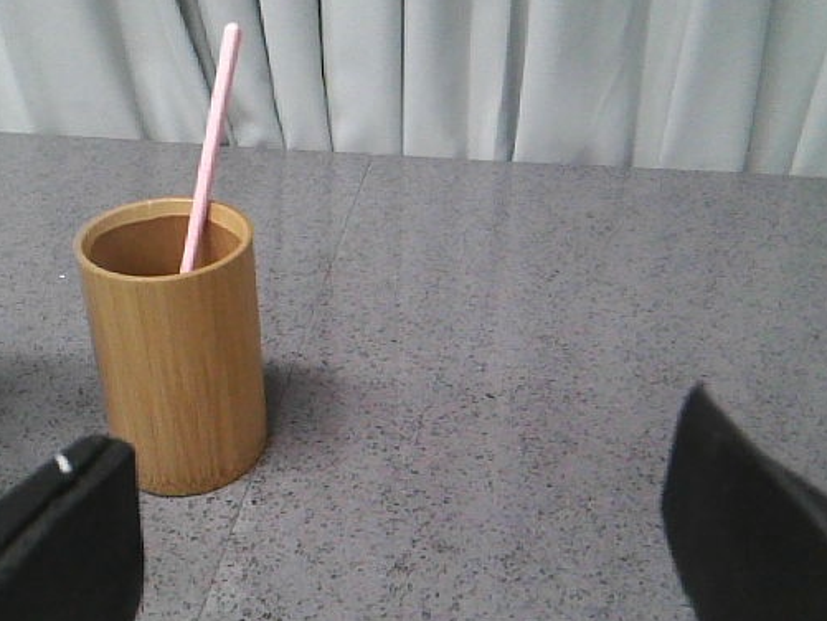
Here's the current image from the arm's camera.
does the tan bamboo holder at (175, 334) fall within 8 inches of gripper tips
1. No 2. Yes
1. No
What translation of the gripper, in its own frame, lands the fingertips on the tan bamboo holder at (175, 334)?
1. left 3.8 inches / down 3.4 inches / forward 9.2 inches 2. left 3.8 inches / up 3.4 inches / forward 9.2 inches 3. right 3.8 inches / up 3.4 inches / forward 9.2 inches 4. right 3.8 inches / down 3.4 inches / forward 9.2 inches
1. left 3.8 inches / down 3.4 inches / forward 9.2 inches
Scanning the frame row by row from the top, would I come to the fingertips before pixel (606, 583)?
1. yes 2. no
1. yes
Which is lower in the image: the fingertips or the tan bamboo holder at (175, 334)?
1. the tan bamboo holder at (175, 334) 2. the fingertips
2. the fingertips
